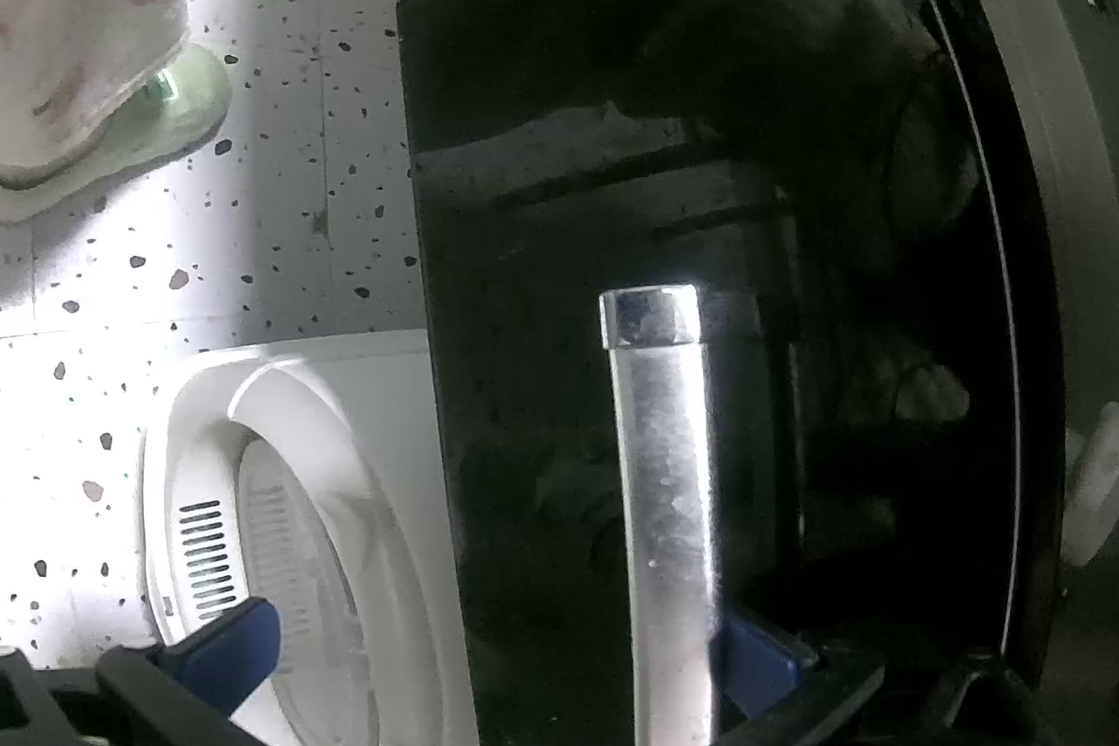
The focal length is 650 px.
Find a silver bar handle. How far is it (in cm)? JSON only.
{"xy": [651, 330], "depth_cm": 10.7}
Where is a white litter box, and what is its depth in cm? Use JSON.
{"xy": [293, 484], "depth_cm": 33.8}
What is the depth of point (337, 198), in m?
0.634
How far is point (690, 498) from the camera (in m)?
0.107
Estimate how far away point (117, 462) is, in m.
0.490
